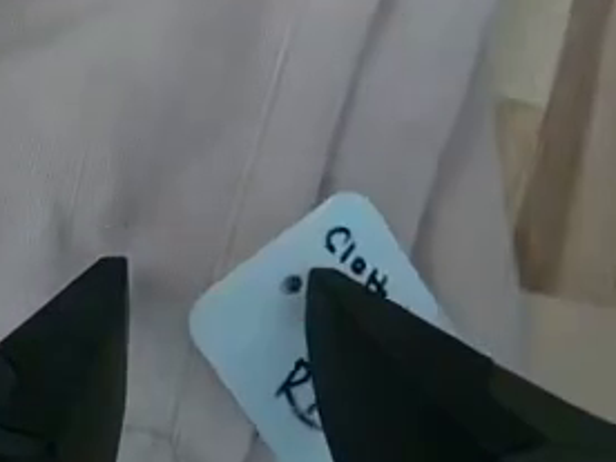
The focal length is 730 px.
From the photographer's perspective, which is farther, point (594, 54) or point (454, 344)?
point (594, 54)

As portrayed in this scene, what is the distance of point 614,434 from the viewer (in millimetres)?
70

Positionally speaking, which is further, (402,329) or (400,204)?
(400,204)

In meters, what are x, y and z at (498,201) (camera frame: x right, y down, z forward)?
(0.033, -0.006, 0.141)

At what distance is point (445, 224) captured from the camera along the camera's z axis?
0.454ft

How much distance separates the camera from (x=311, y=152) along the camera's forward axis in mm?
128

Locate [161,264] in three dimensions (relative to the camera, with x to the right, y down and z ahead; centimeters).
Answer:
(-2.6, 0.6, 12.5)

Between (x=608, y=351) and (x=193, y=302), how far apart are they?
0.076 metres

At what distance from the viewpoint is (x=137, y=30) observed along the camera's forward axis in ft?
0.394

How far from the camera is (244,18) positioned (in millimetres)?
124

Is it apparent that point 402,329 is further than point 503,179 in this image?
No

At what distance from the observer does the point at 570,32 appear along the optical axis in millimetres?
138

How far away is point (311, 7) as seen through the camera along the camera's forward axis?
0.414 ft

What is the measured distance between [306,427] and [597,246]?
6.2 centimetres

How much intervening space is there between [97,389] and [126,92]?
64mm

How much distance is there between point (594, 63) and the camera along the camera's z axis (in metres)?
0.139

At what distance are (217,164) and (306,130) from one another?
0.017 metres
